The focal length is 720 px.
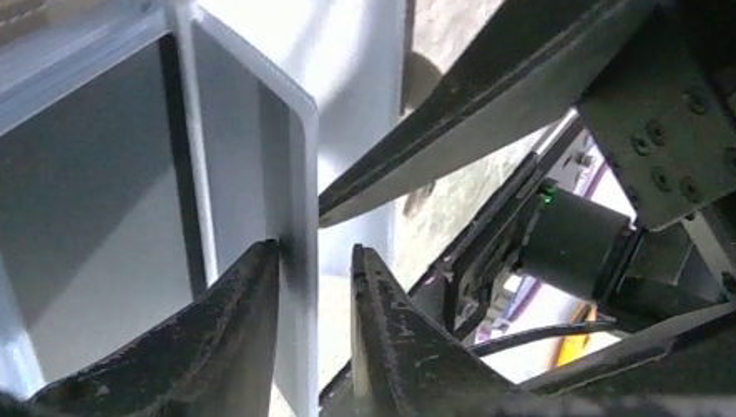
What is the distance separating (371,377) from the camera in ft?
0.29

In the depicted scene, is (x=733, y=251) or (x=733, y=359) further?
(x=733, y=251)

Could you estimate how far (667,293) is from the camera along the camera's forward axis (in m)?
0.41

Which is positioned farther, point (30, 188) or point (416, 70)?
point (416, 70)

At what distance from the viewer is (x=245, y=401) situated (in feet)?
0.36

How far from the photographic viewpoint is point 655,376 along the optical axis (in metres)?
0.13

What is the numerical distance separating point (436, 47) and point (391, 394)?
0.776 feet

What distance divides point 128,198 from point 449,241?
0.26m

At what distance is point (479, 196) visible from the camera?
414mm

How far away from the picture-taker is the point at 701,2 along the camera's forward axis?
0.483 ft

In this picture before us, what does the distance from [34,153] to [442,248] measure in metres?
0.28

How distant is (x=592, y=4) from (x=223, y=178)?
0.09 m

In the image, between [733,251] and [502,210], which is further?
[502,210]

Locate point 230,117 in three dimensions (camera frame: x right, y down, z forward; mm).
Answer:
(-29, -19, 151)

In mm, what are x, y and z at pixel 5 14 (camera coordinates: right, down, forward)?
(-70, -37, 133)

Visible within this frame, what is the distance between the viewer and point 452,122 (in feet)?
0.48

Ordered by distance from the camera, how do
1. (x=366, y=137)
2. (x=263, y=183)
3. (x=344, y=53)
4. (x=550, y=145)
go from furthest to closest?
(x=550, y=145), (x=366, y=137), (x=344, y=53), (x=263, y=183)

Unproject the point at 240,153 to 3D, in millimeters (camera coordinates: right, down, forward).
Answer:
(-27, -12, 152)

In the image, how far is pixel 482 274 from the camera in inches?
17.47

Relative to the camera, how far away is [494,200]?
1.442ft

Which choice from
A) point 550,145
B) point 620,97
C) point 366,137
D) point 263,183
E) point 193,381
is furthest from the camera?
point 550,145

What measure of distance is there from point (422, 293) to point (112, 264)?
25.3 cm
